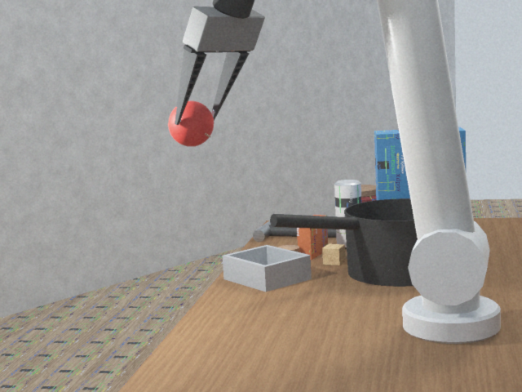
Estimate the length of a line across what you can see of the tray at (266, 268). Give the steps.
Actual size ≈ 15.7 cm
Edges: (224, 270), (310, 266)
Size in the image = √((310 − 224)² + (270 − 266)²) = 86 px
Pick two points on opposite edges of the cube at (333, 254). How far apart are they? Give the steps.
Actual size ≈ 3.8 cm
Edges: (333, 244), (333, 265)
Size in the image = 265 − 244 = 21 px
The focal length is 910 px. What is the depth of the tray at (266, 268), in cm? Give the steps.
Depth = focal length × actual size / size in the image = 910 × 15.7 / 86 = 166.1 cm
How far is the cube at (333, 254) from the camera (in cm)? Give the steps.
Depth = focal length × actual size / size in the image = 910 × 3.8 / 21 = 164.7 cm
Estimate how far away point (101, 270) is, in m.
4.504
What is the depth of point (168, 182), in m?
4.772
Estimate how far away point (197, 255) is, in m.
4.970
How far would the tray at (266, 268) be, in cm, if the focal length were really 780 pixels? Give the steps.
Depth = focal length × actual size / size in the image = 780 × 15.7 / 86 = 142.4 cm
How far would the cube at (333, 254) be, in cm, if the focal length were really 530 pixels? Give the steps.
Depth = focal length × actual size / size in the image = 530 × 3.8 / 21 = 95.9 cm
